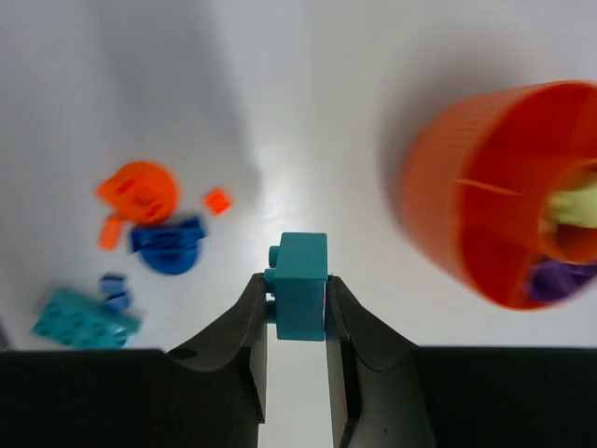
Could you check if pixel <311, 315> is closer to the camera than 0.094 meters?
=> Nope.
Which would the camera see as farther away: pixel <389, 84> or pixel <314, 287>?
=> My answer is pixel <389, 84>.
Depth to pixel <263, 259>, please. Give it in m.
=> Close to 0.297 meters.
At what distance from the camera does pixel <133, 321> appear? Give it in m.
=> Approximately 0.283 meters.
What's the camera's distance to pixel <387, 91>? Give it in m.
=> Pixel <387, 91> sits about 0.283 meters away.
